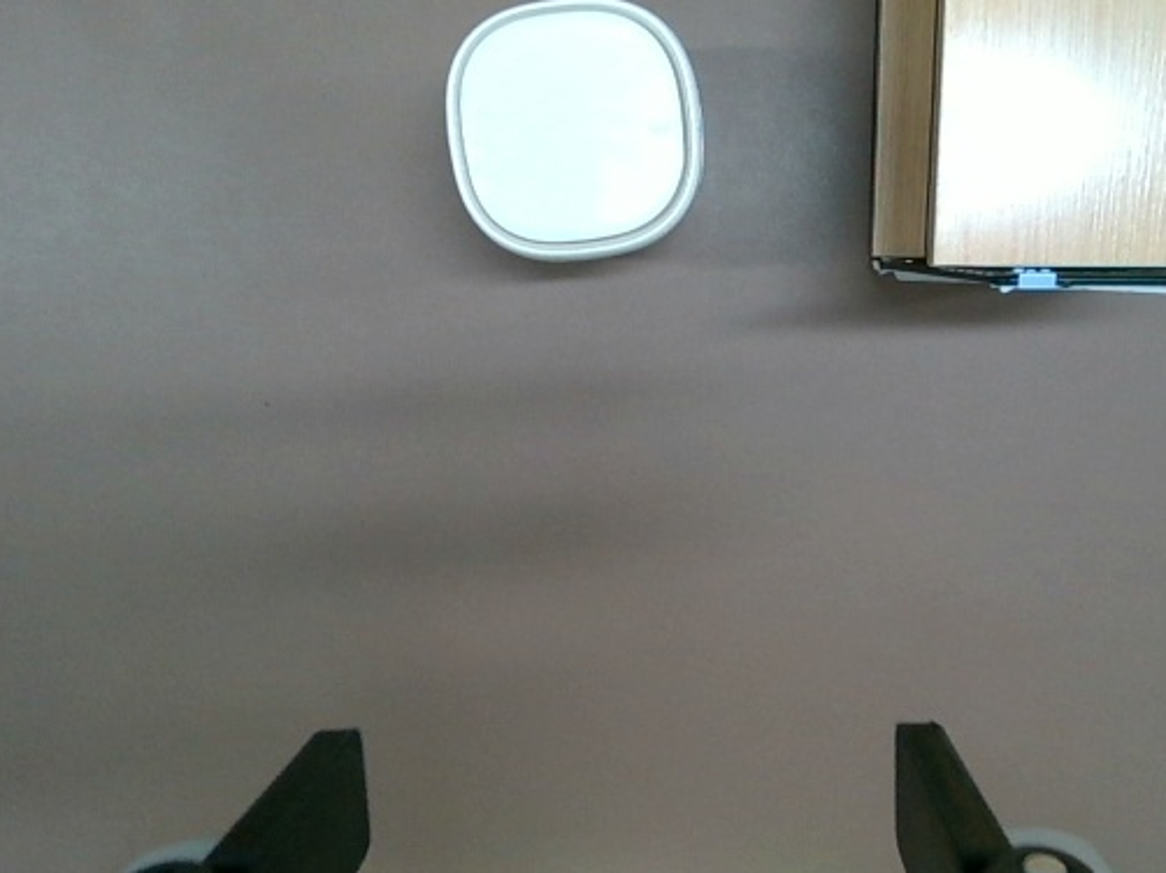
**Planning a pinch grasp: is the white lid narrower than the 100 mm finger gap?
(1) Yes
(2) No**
(2)

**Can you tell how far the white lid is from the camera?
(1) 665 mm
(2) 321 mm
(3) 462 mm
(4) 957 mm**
(3)

